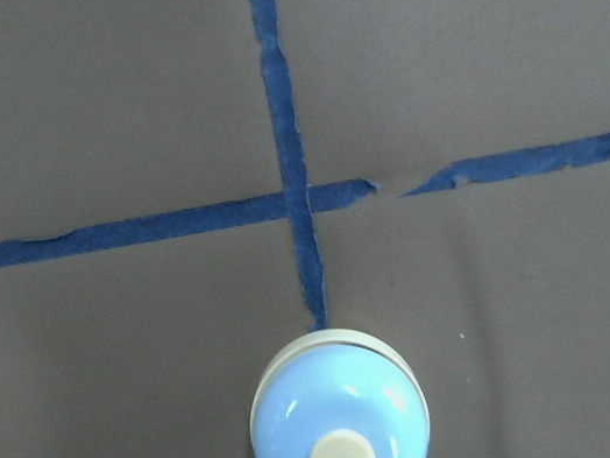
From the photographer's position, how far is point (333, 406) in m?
0.17

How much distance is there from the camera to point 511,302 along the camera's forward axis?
202 mm

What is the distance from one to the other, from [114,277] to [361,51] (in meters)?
0.13

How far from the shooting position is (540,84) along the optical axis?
200 mm

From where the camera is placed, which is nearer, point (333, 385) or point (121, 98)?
point (333, 385)

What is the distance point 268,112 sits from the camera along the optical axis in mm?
204

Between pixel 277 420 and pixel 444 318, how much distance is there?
0.239 feet

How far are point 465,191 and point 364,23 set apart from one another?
2.90 inches

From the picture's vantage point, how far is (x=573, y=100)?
0.20 m

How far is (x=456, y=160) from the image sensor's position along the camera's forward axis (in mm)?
201

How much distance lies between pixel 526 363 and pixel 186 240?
13.6 centimetres

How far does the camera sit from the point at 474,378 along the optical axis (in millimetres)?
203

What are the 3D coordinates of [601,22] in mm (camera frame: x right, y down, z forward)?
(110, -77, 198)

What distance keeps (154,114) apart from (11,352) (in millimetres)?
108

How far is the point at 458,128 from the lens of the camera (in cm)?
20.1

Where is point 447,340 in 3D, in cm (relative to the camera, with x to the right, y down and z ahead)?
(5.3, 4.2, 20.3)

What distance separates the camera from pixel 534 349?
0.663 feet

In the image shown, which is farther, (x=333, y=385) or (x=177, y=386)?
(x=177, y=386)

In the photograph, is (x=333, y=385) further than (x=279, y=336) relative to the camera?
No

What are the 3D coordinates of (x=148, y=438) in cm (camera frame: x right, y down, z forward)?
(-6.0, 8.0, 20.8)

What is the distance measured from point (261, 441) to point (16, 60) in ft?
0.56
